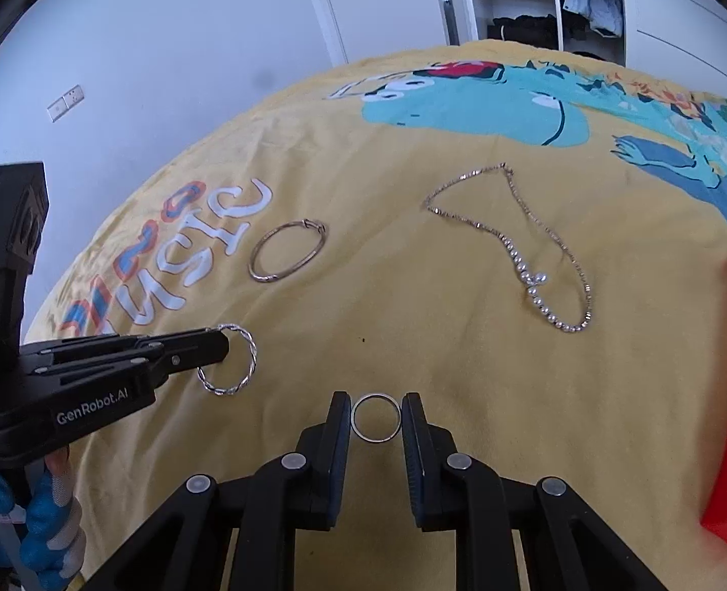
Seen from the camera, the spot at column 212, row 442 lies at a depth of 14.6 cm.
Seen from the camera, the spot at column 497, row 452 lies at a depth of 11.4 cm.
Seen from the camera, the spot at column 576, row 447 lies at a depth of 10.3 cm.
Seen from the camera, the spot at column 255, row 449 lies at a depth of 14.0 cm.
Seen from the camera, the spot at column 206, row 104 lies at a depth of 124.4 cm.
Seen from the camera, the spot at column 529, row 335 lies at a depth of 14.2 cm.
